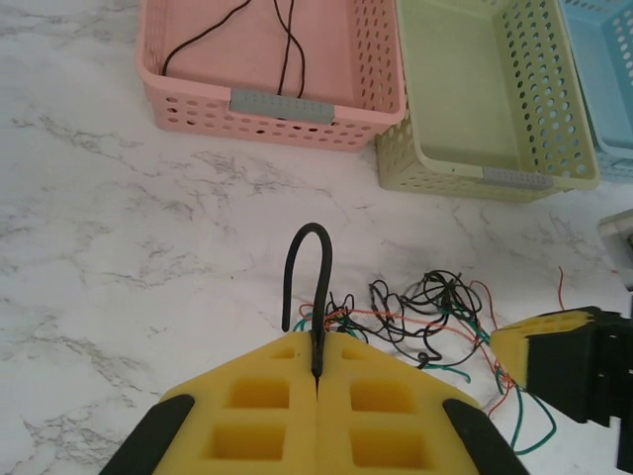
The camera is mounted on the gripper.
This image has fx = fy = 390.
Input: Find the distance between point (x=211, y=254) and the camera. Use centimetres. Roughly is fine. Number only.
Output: 32
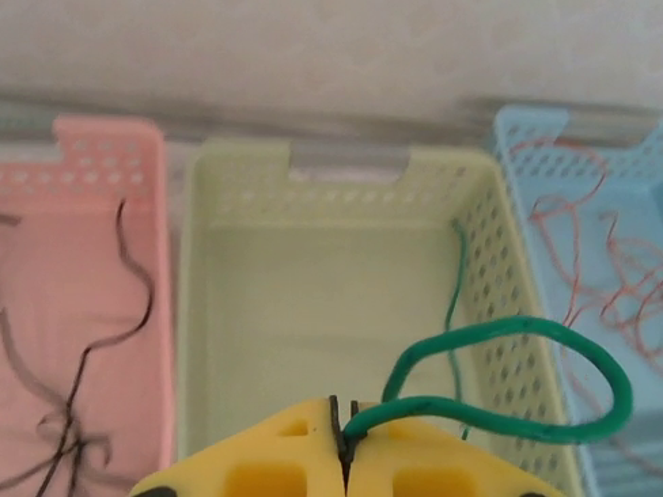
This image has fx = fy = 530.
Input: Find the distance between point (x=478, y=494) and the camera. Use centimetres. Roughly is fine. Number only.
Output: 6
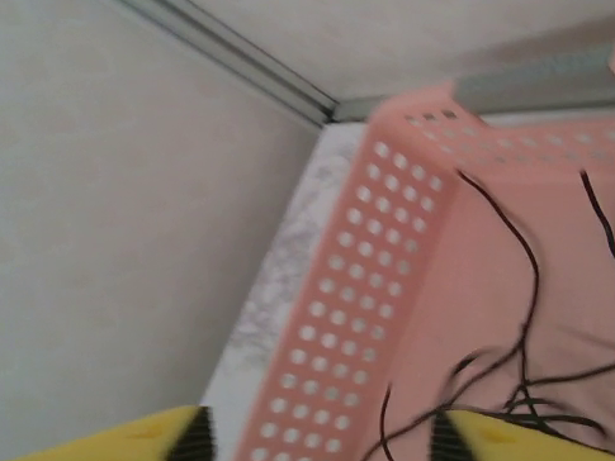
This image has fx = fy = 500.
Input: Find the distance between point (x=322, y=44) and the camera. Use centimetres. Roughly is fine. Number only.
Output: 44
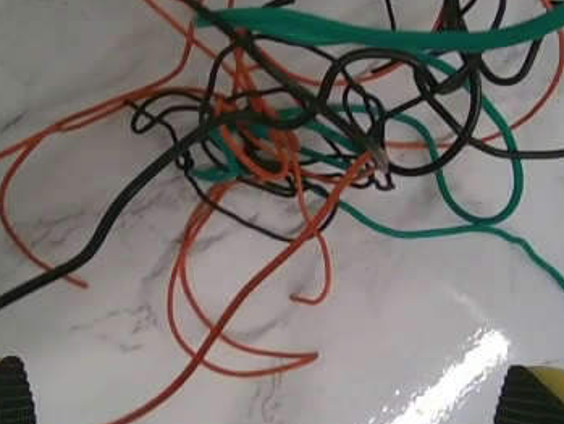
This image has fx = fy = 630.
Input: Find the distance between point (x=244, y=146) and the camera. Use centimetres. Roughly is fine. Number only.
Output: 22
